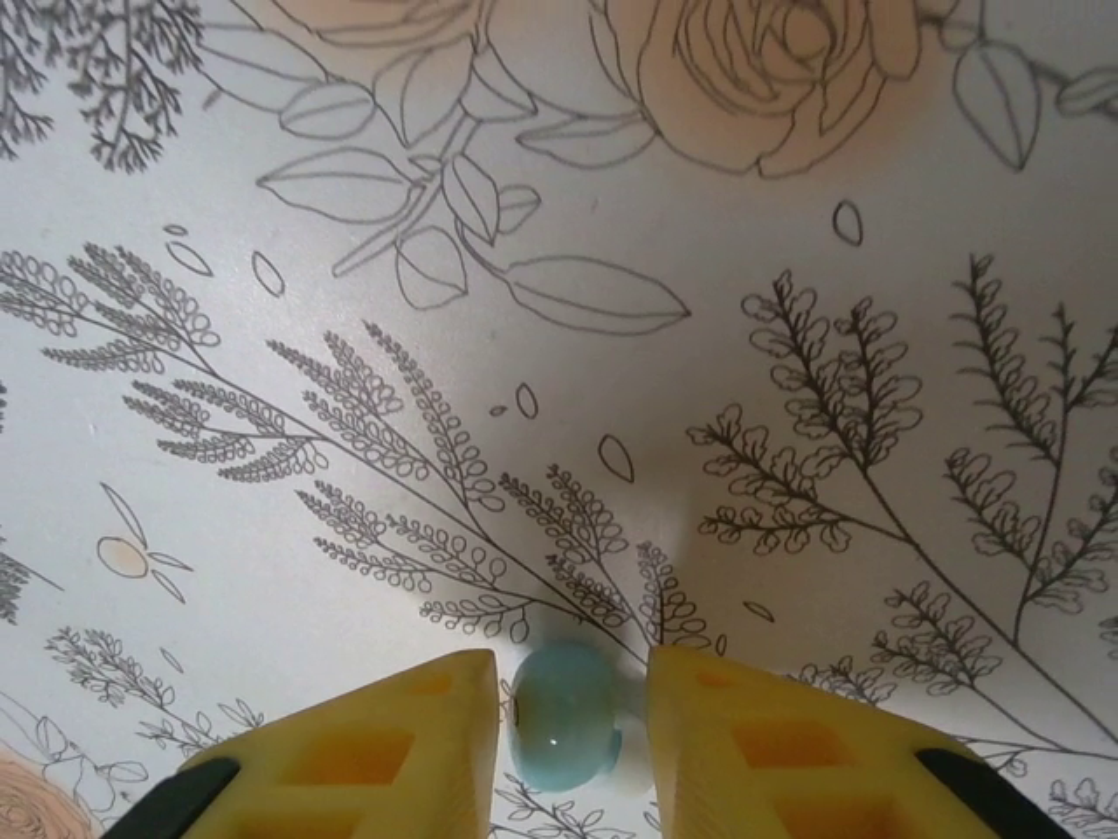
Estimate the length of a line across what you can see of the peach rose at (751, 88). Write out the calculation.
True span ≈ 2.4 cm
Edges: (629, 88), (881, 88)
Span in the image = 881 - 629 = 252 px
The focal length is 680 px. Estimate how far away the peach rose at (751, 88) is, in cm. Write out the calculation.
Distance = focal length * true span / span in the image = 680 * 2.4 / 252 = 6.5 cm
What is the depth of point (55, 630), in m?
0.118
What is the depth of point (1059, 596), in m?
0.083
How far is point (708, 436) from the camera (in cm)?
8.1
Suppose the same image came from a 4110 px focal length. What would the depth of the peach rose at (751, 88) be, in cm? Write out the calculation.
Distance = focal length * true span / span in the image = 4110 * 2.4 / 252 = 39.1 cm
